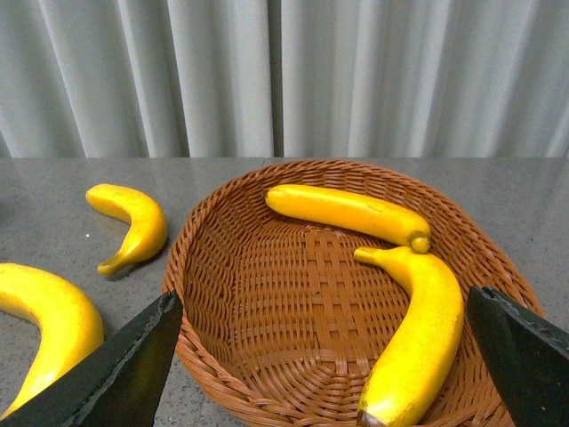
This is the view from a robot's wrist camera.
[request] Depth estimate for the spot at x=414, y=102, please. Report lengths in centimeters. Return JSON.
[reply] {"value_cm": 60.3}
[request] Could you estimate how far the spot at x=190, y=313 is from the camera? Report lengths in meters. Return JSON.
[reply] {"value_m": 0.242}
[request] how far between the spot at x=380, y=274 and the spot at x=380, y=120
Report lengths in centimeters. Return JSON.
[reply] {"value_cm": 38.4}
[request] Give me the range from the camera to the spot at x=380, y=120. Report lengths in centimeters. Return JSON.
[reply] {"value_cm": 63.2}
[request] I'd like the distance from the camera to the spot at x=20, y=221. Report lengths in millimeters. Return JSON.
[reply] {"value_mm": 451}
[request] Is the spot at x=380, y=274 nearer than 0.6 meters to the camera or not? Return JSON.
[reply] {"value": true}
